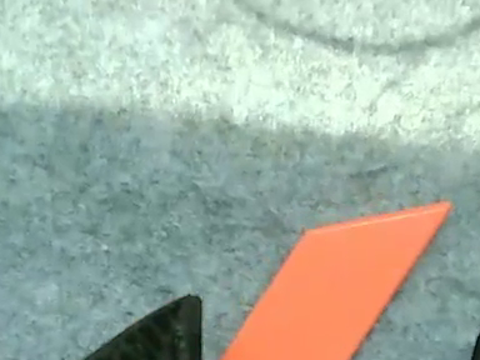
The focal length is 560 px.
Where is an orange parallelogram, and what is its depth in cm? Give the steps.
Position in the image: (331, 295)
Opposite edges: (280, 268), (371, 330)
Size in the image = √((371 − 280)² + (330 − 268)²) = 110 px
Real size ≈ 2.5 cm
Distance = focal length × real size ÷ size in the image = 560 × 2.5 ÷ 110 = 12.7 cm
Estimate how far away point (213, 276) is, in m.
0.146
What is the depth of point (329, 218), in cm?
14.3
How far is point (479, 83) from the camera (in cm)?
14.0
